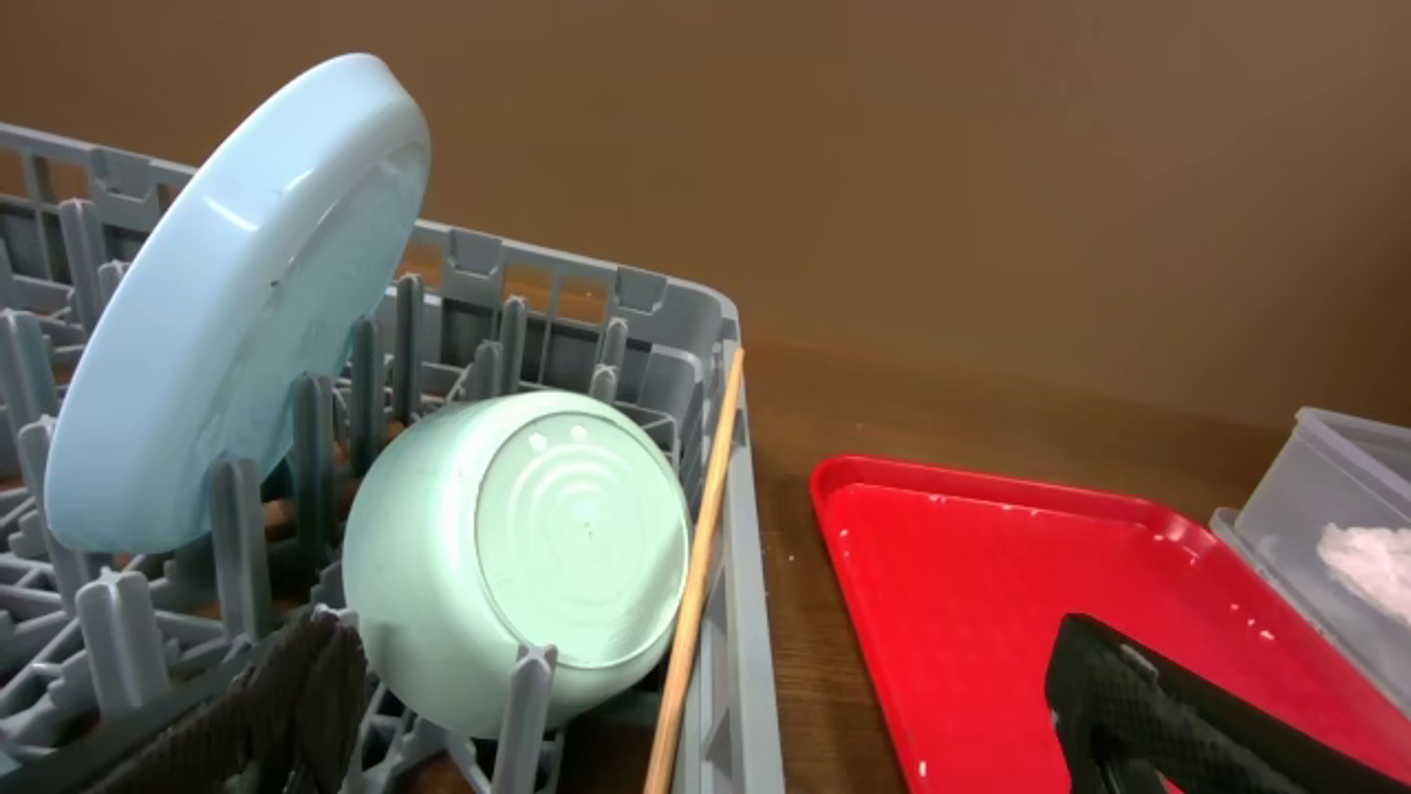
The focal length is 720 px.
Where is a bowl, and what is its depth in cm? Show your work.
Location: (519, 552)
Endpoints: (464, 405), (575, 714)
Size in the image = sqrt((575 - 464)**2 + (714 - 405)**2) = 328 px
Actual size ~ 10.0 cm
Depth = focal length * actual size / size in the image = 720 * 10.0 / 328 = 22.0 cm
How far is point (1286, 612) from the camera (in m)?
0.431
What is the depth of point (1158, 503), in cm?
50.3
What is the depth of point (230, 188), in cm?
17.4
